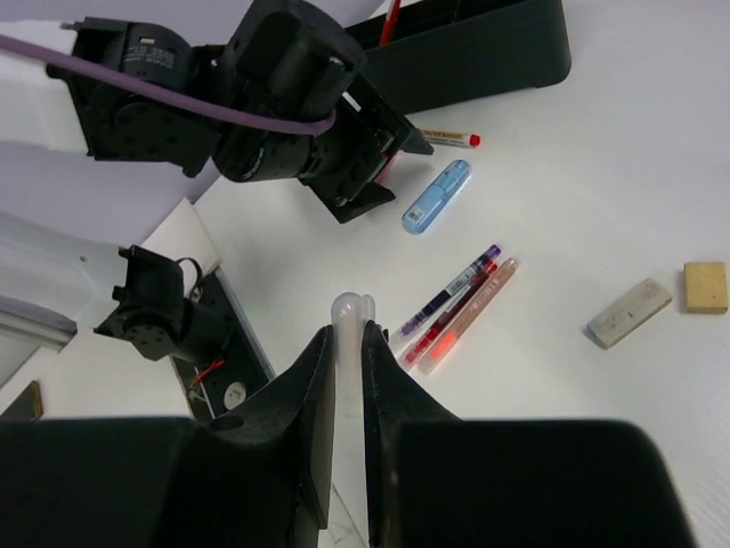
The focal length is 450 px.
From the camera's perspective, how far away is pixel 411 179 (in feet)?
1.57

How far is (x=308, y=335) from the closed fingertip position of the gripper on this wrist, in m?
0.32

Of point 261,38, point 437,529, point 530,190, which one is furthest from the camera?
point 530,190

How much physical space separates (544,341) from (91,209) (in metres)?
0.64

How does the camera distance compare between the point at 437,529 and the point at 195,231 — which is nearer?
the point at 437,529

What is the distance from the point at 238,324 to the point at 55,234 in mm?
202

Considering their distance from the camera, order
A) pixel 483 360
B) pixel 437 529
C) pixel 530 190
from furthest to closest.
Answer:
pixel 530 190
pixel 483 360
pixel 437 529

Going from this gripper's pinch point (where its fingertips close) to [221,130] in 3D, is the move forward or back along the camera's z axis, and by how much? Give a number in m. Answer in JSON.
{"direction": "forward", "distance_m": 0.129}

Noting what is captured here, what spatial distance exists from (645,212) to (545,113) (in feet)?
0.47

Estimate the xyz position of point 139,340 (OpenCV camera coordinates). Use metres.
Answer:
(-0.216, 0.060, 0.425)

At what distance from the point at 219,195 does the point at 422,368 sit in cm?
43.2

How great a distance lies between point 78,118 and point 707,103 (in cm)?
44.4

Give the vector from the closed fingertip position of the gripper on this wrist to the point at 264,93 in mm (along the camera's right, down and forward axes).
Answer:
(-57, -130, 121)

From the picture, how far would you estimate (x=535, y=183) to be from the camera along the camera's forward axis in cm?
40.0

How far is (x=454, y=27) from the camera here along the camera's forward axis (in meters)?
0.40

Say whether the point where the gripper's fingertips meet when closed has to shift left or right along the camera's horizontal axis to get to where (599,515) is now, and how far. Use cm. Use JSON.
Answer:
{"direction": "right", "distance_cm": 2.0}

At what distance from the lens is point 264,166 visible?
305 millimetres

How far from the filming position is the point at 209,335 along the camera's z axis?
1.573 feet

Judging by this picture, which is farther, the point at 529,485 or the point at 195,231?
the point at 195,231

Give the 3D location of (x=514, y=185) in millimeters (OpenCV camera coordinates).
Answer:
(135, -84, 410)

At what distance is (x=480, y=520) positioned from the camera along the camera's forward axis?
0.095ft

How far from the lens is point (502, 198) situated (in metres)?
0.41

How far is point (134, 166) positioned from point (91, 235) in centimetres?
12.9

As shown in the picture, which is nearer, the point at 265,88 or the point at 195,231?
the point at 265,88

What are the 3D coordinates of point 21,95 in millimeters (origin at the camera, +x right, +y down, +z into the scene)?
(-185, -97, 238)

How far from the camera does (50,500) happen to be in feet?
0.10

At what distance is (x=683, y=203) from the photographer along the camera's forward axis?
12.92 inches
